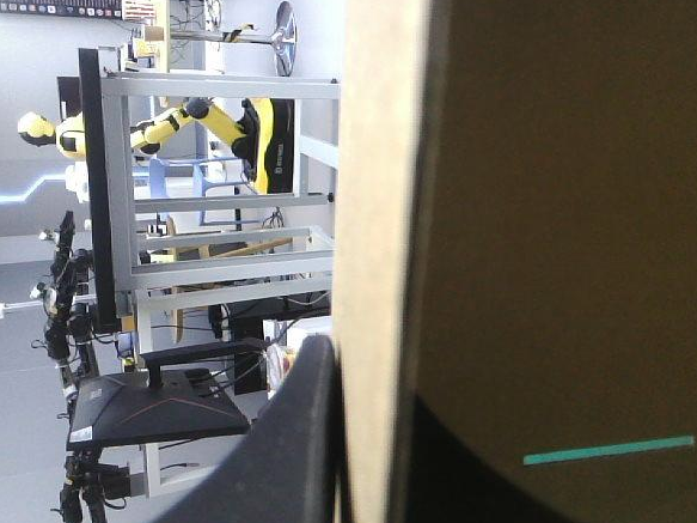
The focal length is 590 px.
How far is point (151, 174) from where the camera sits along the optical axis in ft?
12.478

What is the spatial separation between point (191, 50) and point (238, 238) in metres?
2.361

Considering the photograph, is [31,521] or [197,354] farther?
[31,521]

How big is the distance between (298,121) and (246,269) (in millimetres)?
1329

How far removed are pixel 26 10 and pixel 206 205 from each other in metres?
2.499

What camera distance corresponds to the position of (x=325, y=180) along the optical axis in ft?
9.927

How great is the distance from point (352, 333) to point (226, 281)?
1.966m

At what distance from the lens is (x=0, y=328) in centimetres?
382.4

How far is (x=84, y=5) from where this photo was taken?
4.305m

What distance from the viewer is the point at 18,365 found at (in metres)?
3.485

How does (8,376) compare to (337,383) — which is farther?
(8,376)

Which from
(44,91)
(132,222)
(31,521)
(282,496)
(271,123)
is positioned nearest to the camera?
(282,496)

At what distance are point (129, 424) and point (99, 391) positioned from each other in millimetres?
210

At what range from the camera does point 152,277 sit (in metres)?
1.811

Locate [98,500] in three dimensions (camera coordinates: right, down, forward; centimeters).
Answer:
(-69.5, 66.3, 169.3)

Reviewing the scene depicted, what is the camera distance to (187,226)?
3635 millimetres

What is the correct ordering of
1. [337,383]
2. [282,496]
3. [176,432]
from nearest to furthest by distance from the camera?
[282,496] < [337,383] < [176,432]

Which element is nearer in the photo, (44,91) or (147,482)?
(147,482)

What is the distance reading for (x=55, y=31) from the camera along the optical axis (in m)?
4.277

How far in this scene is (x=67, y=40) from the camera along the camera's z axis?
431.2cm

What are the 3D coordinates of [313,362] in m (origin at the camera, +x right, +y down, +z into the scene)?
(-0.006, 0.017, 0.104)

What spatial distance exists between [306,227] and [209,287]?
3.118 feet

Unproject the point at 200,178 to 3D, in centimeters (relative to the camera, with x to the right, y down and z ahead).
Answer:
(-98.3, -54.8, 387.7)
